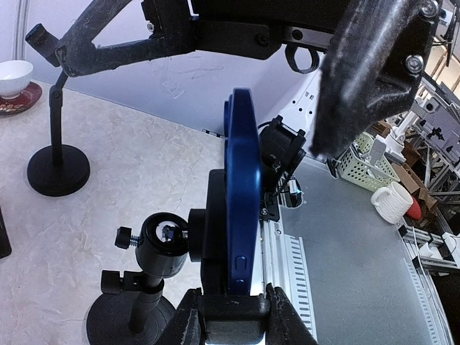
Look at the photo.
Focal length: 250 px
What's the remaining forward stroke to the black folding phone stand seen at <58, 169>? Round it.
25 cm
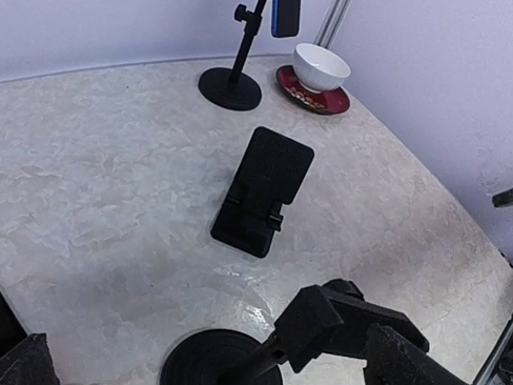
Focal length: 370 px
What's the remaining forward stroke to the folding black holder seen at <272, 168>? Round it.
29 cm
